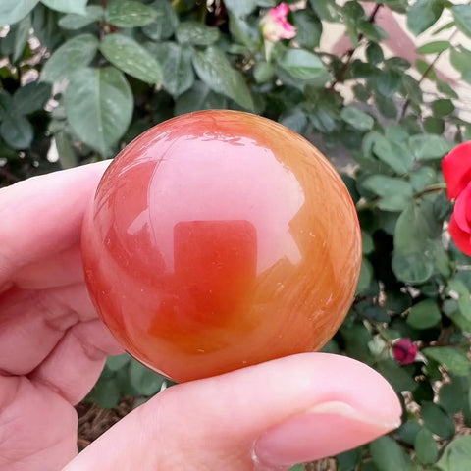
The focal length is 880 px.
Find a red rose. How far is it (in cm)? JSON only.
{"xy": [404, 351], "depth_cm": 55.0}
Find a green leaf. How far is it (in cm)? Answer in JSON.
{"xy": [99, 106], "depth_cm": 43.9}
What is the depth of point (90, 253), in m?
0.332
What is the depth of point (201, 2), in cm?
52.4
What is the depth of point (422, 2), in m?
0.492
